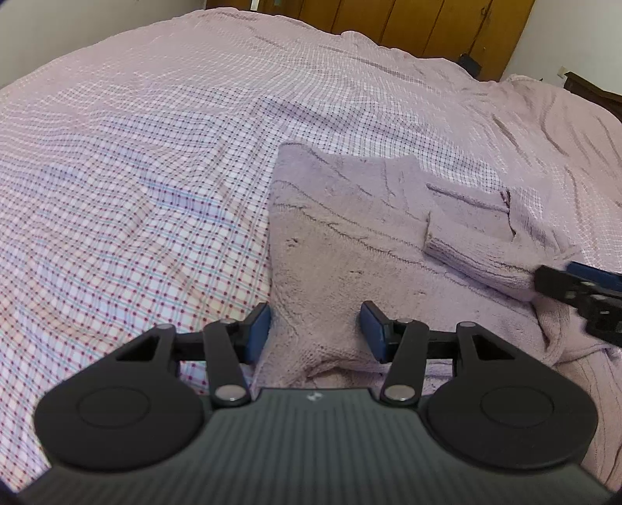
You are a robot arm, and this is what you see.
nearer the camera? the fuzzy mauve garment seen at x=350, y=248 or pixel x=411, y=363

Pixel x=411, y=363.

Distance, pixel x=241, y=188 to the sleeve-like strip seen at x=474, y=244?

188mm.

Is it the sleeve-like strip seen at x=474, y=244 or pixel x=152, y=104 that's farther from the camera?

Pixel x=152, y=104.

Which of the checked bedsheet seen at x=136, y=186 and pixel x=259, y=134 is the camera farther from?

Pixel x=259, y=134.

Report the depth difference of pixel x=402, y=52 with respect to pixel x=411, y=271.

904mm.

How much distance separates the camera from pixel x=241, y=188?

209mm.

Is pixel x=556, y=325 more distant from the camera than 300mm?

No.

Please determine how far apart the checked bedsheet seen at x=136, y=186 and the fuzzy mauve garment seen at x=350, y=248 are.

164mm.

